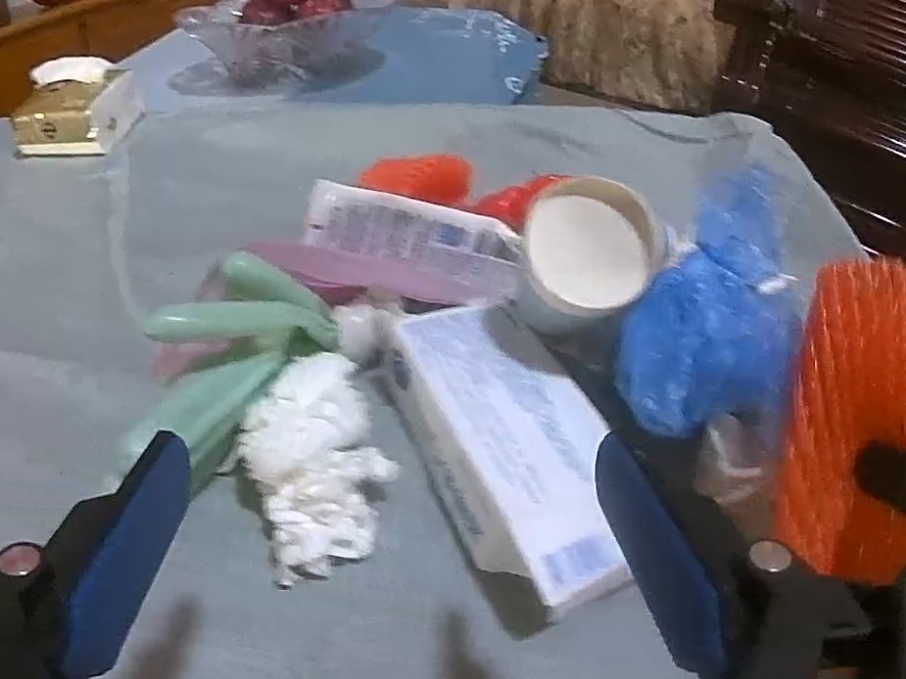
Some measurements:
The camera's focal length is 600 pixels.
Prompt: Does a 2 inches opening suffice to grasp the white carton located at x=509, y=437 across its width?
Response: No

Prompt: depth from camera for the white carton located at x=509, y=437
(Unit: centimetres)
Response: 19.8 centimetres

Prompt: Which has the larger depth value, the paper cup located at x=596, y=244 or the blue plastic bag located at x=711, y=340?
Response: The paper cup

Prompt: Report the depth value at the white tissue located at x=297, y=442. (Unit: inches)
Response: 7.7 inches

